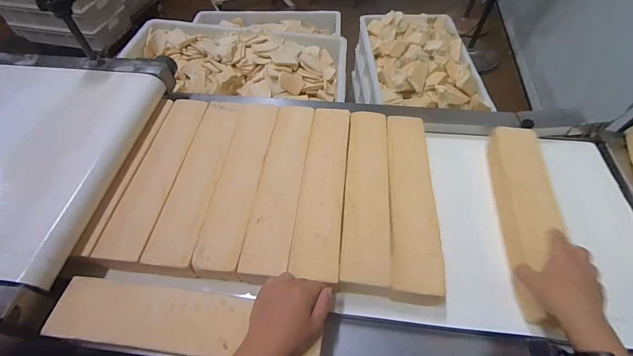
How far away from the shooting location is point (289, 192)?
0.530 meters

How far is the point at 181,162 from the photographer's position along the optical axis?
565mm

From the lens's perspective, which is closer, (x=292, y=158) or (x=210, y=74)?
(x=292, y=158)

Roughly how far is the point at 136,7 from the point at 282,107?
91.73 inches

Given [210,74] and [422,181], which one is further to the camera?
[210,74]

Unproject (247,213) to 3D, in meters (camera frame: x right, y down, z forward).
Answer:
(-0.112, 0.057, 0.504)

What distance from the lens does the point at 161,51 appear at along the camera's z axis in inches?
38.76

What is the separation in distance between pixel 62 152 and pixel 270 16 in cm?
115.2

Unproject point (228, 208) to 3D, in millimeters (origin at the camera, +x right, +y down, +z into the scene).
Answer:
(-144, 50, 510)

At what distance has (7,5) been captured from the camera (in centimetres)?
176.4

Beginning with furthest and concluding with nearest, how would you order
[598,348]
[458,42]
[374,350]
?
[458,42] → [374,350] → [598,348]

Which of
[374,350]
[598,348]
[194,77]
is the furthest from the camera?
[194,77]

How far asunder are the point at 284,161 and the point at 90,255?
331 millimetres

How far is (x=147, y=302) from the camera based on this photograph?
1.369ft

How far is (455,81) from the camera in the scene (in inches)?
43.34

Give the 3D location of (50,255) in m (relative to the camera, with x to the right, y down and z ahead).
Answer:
(-0.369, 0.108, 0.433)

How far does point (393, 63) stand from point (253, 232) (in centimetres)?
93.9

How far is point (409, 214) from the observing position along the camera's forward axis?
0.507m

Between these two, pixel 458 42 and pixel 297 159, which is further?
pixel 458 42

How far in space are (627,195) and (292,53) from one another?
0.845m

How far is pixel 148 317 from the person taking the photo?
0.412 metres

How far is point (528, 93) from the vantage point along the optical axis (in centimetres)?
212.5

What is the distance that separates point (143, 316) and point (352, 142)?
43.4cm
